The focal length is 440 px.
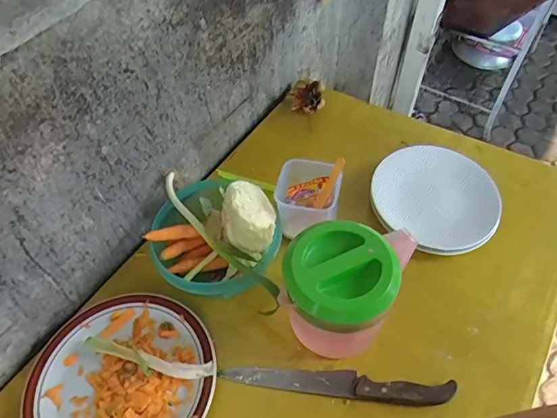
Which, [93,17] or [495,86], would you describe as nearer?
[93,17]

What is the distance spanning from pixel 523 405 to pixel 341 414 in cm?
23.7

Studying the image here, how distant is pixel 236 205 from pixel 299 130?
0.345 metres

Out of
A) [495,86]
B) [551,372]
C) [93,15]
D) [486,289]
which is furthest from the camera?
[495,86]

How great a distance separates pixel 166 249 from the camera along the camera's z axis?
0.659 metres

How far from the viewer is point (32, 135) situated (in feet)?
1.617

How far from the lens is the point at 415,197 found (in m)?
0.730

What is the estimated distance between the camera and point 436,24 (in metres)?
1.218

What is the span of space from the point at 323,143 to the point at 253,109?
0.526 feet

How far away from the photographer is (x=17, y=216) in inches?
20.45

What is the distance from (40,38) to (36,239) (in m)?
0.244

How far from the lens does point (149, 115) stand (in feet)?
2.107

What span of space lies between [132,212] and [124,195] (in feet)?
0.143

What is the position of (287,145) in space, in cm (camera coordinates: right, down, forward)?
(1.9, -13.0, 90.0)

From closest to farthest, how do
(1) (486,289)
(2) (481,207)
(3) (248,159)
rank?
(1) (486,289) → (2) (481,207) → (3) (248,159)

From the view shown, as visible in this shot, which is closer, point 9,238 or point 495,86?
point 9,238

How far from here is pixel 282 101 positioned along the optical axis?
3.102ft

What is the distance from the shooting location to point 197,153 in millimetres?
796

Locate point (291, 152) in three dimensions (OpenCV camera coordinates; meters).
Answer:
(0.025, -0.114, 0.891)

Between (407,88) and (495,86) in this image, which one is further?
(495,86)

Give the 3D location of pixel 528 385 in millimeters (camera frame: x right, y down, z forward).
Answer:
(326, 230, 576)

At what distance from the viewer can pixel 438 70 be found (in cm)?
244.9

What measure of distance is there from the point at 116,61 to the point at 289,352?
45.0 centimetres
